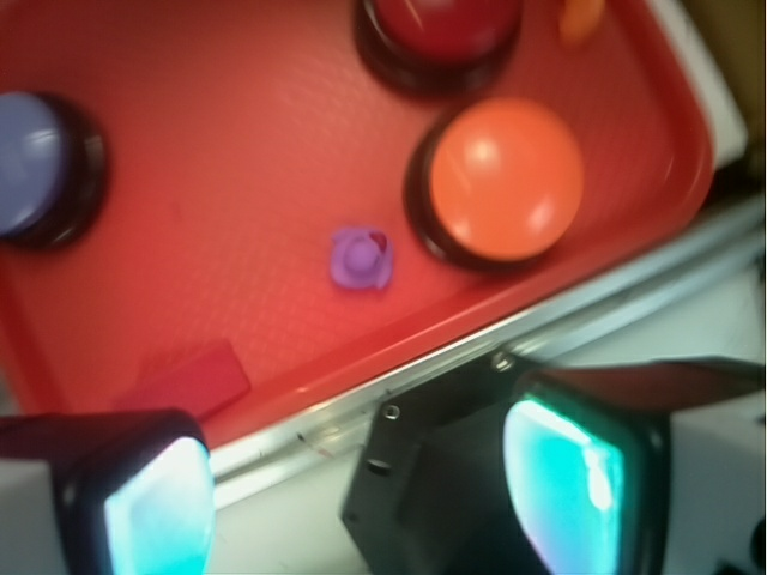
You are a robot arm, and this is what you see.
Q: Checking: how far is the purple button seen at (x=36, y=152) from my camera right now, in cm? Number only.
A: 18
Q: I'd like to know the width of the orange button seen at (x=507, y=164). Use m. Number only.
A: 0.07
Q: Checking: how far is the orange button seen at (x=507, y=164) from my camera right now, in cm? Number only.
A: 18
